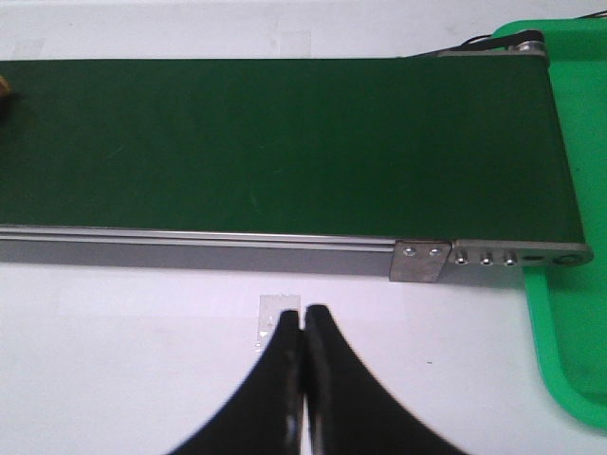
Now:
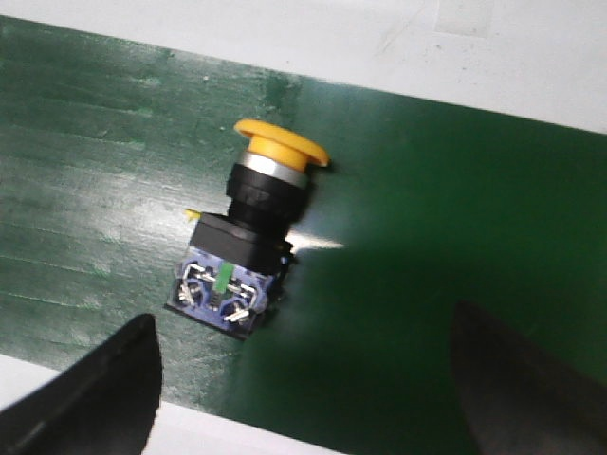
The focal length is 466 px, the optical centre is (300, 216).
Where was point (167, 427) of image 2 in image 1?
[123, 314]
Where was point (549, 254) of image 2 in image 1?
[332, 112]
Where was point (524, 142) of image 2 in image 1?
[310, 66]
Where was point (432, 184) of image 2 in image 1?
[265, 92]
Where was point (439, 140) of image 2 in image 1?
[266, 72]
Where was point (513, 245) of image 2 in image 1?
[312, 111]
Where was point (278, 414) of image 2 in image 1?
[188, 219]
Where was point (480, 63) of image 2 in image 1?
hidden
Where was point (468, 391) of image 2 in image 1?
on the gripper
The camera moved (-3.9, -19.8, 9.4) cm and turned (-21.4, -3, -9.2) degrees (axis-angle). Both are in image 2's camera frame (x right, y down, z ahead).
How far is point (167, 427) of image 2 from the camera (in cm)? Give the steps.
In image 1: (123, 314)
Lens distortion: small
Corrected for the turn = (123, 314) rotated by (21.4, 3, 9.2) degrees = (151, 111)
Parallax in y = 111 - 427 = -316 px
Pixels from centre = 111 - 216 = -105 px
Depth = (focal length * move down - pixels from centre * move ahead) / parallax = (466 * (-19.8) - (-105) * 9.4) / (-316) = (-9226.8 - (-987)) / (-316) = -8239.8 / (-316) = 26.1 cm
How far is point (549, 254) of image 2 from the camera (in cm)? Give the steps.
In image 1: (332, 112)
Lens distortion: small
Corrected for the turn = (332, 112) rotated by (21.4, 3, 9.2) degrees = (400, -88)
Parallax in y = -88 - 254 = -342 px
Pixels from centre = -88 - 216 = -304 px
Depth = (focal length * move down - pixels from centre * move ahead) / parallax = (466 * (-19.8) - (-304) * 9.4) / (-342) = (-9226.8 - (-2857.6)) / (-342) = -6369.2 / (-342) = 18.6 cm
